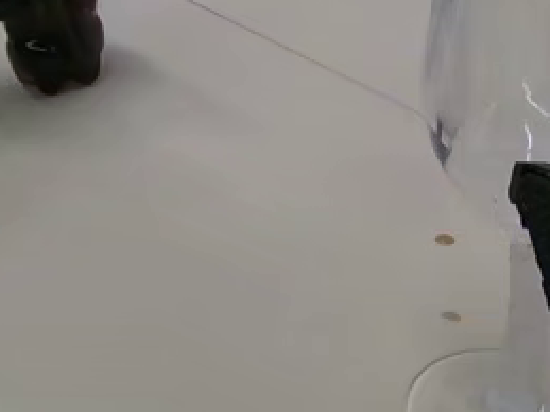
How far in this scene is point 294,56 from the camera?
0.539 meters

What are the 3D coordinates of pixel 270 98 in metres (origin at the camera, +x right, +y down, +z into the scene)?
(-0.003, -0.063, 0.495)

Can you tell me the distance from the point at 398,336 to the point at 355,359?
2.1 cm

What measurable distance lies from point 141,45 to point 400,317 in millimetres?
290

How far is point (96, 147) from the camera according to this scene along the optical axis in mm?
448

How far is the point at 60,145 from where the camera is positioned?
44.7cm

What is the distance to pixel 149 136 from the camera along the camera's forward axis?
45.8cm

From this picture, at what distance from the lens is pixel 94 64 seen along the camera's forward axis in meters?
0.507

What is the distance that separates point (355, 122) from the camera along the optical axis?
0.474 metres

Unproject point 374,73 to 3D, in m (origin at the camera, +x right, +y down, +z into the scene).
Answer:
(0.059, -0.081, 0.518)

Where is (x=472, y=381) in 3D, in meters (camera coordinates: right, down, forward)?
(0.068, 0.060, 0.319)

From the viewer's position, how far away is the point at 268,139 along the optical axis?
458mm

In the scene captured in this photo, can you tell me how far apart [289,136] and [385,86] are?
8.0 cm

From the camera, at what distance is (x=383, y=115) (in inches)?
18.85

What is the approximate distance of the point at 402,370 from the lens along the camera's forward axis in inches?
12.78
